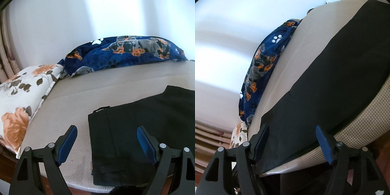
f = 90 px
[request] What's the depth of the navy dog-print blanket seen at <121, 52> in this frame, in inches? Answer in a sentence.
[reply] I'd estimate 17.5 inches.
[request] What's the depth of the spot at <178, 106> in this frame, in inches? Answer in a sentence.
[reply] I'd estimate 7.2 inches.
[request] What's the depth of the beige mattress seen at <91, 96> in this frame, in inches? Answer in a sentence.
[reply] I'd estimate 13.4 inches.
[request] What's the depth of the black pants seen at <159, 124> in this frame, in inches? Answer in a sentence.
[reply] I'd estimate 6.5 inches.
[request] What's the depth of the spot at <33, 55> in this frame, in inches? Answer in a sentence.
[reply] I'd estimate 23.1 inches.
[request] What's the depth of the spot at <42, 45> in this frame, in inches? Answer in a sentence.
[reply] I'd estimate 21.5 inches.
